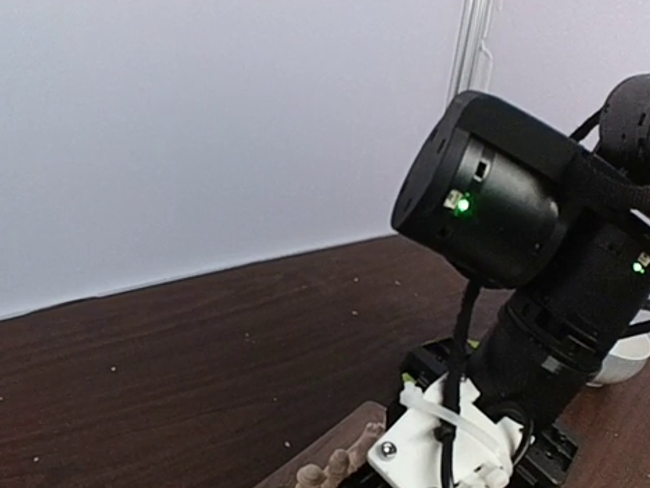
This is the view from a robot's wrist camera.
Give the depth of the spot at pixel (281, 421) relative to the camera. In mm, please.
367
I need to know: is the spot at pixel (29, 421) over 440 millimeters from the camera? Return a boolean.
False
How far away from the viewer does the spot at pixel (254, 274) sit? In mm, please.
602
Depth to the spot at pixel (234, 34), please. In mm, please.
521
